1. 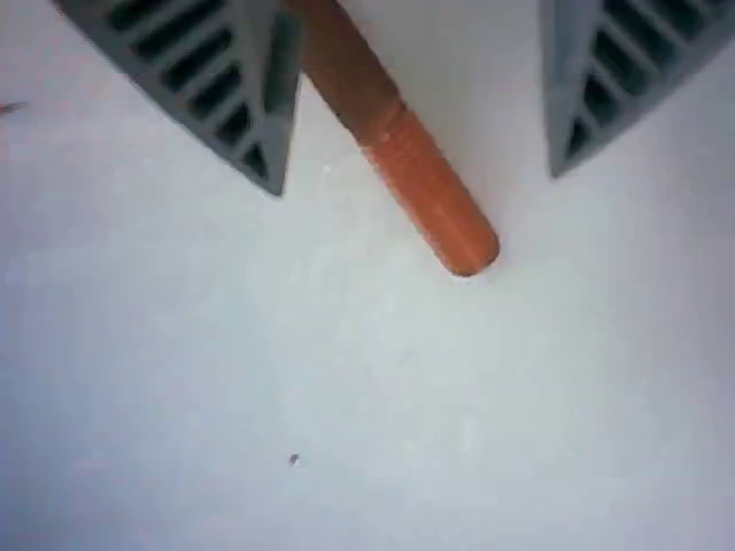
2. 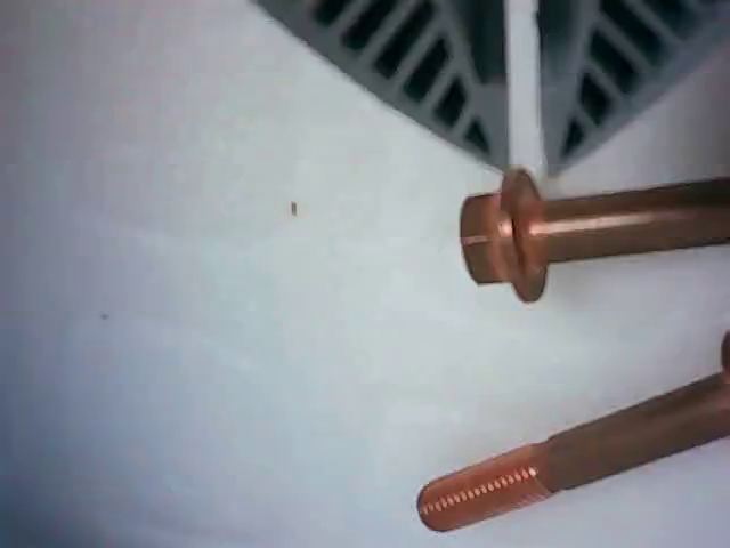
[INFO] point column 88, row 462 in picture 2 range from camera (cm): 17.1
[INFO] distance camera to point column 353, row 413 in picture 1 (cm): 17.6
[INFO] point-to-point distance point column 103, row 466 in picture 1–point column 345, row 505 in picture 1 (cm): 8.6
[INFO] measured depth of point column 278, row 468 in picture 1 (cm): 17.2
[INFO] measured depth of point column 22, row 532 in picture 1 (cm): 17.4
